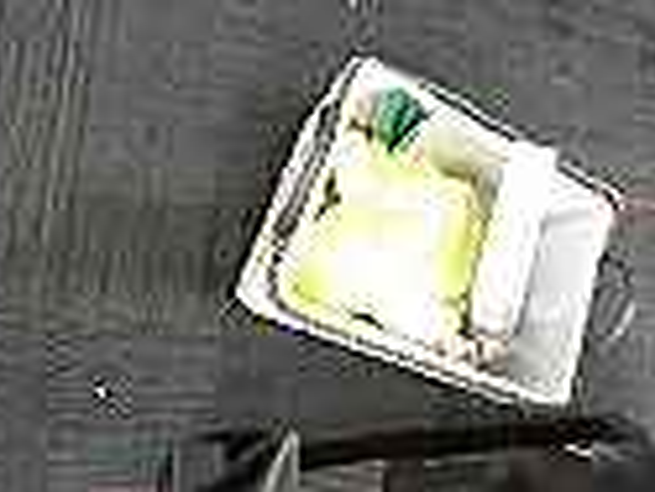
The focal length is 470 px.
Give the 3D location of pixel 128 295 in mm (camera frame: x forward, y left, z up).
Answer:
(562, 232, -59)

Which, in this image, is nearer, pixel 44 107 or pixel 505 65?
pixel 44 107

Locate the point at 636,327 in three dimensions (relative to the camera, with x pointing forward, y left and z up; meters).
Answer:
(0.791, -0.546, -0.143)

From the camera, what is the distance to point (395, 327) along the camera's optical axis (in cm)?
52.1

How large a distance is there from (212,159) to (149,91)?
111 mm

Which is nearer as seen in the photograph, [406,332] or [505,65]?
[406,332]

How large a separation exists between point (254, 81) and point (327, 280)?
12.08 inches

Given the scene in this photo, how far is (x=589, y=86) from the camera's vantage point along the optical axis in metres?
0.828

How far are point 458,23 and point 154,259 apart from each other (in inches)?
23.38

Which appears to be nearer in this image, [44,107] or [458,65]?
[44,107]

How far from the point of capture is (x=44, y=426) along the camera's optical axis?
0.519 meters

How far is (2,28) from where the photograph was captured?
56.5cm

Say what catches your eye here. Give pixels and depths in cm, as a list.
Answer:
- basket [432, 227]: 47.7 cm
- floor [81, 196]: 56.2 cm

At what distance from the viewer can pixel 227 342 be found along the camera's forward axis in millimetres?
587

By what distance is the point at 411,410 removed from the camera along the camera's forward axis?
0.647 m

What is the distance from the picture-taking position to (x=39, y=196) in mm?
550

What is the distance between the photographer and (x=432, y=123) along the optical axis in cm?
54.3

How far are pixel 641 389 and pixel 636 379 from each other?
2.2cm
